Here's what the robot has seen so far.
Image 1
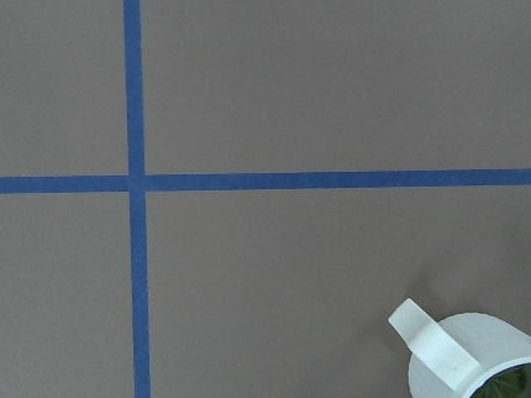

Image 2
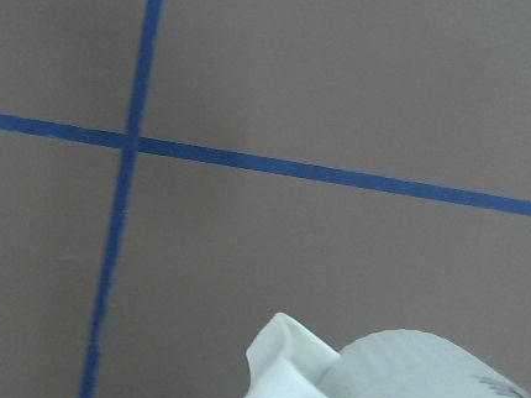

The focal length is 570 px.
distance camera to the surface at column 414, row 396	0.16 m
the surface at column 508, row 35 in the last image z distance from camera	0.40 m
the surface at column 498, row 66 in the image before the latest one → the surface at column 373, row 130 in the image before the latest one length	0.08 m
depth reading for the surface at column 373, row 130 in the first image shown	0.35 m
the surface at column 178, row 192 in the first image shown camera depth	0.35 m
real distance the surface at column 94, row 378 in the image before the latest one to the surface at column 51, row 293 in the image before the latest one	0.06 m
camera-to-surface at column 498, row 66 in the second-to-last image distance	0.35 m
